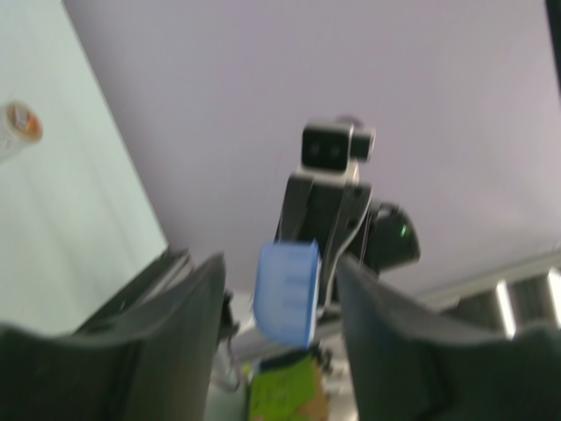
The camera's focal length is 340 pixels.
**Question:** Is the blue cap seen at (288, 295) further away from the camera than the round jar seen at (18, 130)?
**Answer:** No

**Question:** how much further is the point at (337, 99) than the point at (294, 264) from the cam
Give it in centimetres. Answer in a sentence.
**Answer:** My estimate is 61.8cm.

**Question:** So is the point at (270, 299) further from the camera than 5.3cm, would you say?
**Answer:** Yes

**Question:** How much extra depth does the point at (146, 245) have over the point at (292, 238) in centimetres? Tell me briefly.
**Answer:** by 41.3cm

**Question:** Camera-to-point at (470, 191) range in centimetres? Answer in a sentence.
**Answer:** It's roughly 78.3cm from the lens.

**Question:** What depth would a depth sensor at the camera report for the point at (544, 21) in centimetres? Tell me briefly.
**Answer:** About 70.4cm from the camera.

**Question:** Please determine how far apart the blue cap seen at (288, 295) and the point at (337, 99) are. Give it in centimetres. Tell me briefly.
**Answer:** About 69.0cm.

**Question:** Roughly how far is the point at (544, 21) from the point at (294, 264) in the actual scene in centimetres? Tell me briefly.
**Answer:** roughly 88.9cm

